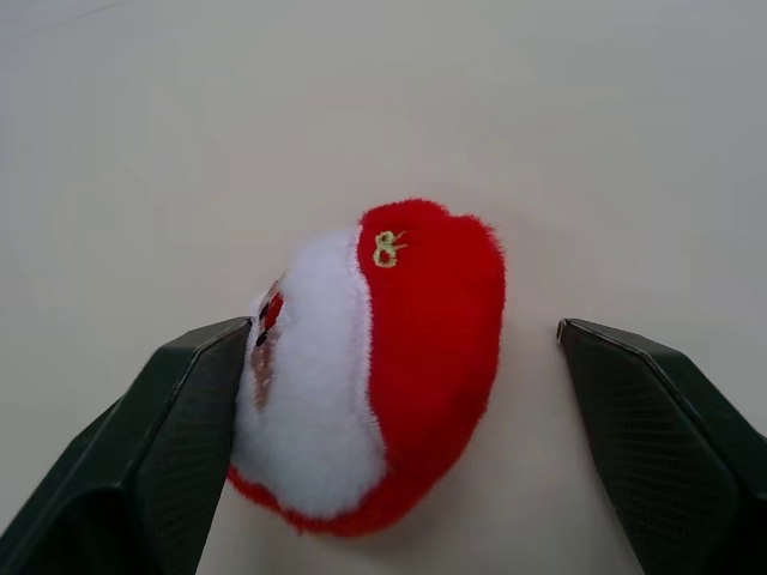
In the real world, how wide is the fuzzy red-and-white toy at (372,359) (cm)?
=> 4.5
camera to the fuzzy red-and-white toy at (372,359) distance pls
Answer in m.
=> 0.079
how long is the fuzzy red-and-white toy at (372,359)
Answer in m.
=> 0.063
